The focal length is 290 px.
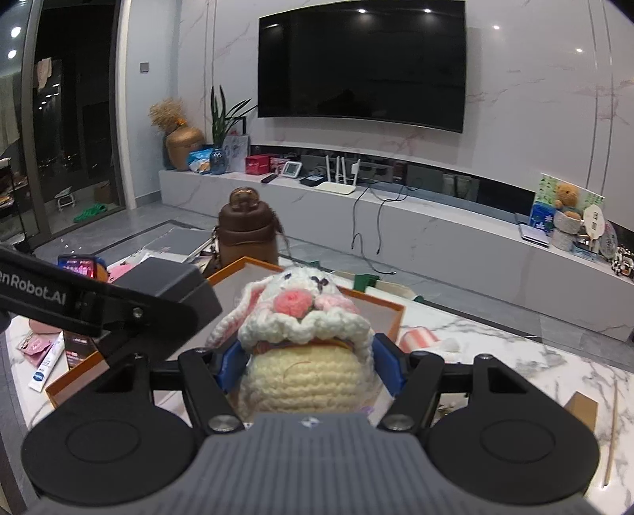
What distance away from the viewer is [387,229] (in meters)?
1.395

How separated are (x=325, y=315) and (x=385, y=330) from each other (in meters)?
0.234

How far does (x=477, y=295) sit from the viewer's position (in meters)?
1.248

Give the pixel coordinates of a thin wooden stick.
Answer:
(613, 428)

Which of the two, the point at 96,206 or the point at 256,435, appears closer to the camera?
the point at 256,435

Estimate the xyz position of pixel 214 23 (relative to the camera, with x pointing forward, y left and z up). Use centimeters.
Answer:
(161.5, 75.5, 188.0)

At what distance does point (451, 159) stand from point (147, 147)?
2.386 m

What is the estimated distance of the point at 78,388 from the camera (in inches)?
7.45

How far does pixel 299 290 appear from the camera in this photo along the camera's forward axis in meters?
0.114

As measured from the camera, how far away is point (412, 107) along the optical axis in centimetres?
121.5

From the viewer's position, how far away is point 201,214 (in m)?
2.112

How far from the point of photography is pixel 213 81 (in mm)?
1847

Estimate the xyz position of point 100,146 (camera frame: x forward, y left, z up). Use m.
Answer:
(2.133, 2.032, 1.153)

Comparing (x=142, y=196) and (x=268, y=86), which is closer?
(x=268, y=86)

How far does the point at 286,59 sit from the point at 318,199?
876 mm

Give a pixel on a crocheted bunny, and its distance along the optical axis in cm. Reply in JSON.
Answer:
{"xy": [301, 341], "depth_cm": 10.1}

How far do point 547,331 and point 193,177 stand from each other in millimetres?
2389

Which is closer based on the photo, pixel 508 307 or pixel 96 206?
pixel 508 307

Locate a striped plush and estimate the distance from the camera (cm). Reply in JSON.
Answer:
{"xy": [420, 341], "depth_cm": 33.0}

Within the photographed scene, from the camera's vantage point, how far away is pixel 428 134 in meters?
1.323
